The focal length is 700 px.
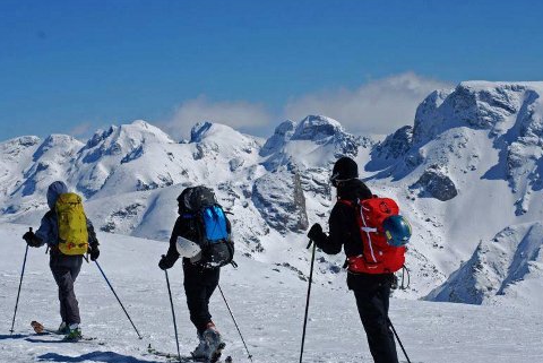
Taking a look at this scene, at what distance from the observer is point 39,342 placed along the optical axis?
1044cm

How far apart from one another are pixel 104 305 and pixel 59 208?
17.1 feet

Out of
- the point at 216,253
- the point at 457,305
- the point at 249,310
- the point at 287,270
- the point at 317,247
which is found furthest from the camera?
the point at 287,270

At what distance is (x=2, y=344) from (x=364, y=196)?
5874 millimetres

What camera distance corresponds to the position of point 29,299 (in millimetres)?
15994

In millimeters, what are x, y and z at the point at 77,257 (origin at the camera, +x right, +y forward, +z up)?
(-3136, 11217, -1226)

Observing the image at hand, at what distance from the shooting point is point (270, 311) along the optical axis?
629 inches

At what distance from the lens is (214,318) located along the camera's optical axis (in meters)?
14.9

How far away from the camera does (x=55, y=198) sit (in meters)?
11.1

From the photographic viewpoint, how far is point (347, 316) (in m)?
15.5

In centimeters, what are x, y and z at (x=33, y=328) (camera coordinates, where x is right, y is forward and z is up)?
(-401, 1165, -248)

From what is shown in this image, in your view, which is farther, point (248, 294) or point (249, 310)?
point (248, 294)

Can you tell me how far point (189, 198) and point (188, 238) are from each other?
20.9 inches

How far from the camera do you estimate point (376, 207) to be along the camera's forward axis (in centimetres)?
742

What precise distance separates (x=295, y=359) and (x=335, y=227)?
343cm

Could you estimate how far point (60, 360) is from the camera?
9.01m

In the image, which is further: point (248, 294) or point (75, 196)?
point (248, 294)

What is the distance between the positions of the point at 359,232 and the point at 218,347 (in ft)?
9.78

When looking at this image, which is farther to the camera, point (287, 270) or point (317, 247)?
point (287, 270)

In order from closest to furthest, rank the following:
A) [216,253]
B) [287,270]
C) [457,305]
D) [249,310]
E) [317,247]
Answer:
1. [317,247]
2. [216,253]
3. [249,310]
4. [457,305]
5. [287,270]

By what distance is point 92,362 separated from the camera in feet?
29.2

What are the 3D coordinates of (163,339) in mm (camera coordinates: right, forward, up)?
(-1799, 11539, -2639)

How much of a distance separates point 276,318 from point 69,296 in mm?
5265
